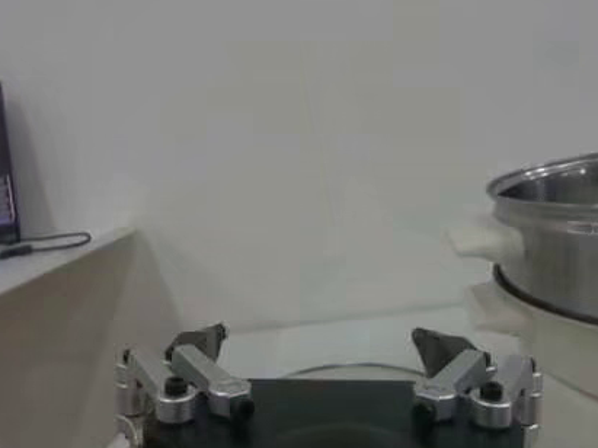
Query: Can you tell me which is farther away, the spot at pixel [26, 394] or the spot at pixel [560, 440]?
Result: spot at pixel [26, 394]
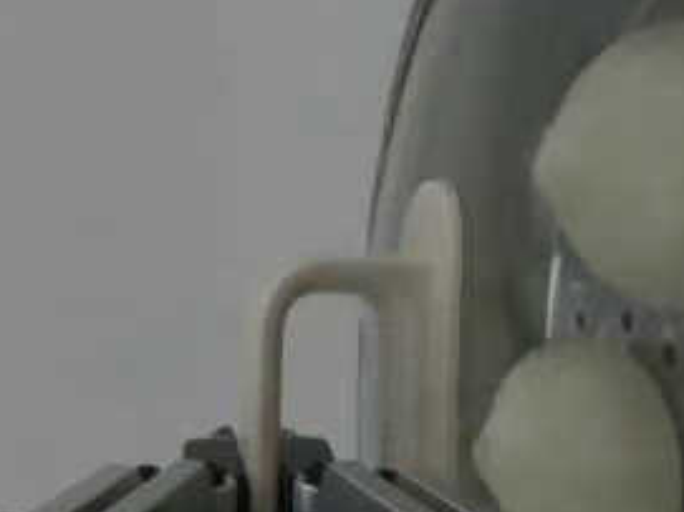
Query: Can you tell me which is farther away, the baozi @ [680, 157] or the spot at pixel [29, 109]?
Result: spot at pixel [29, 109]
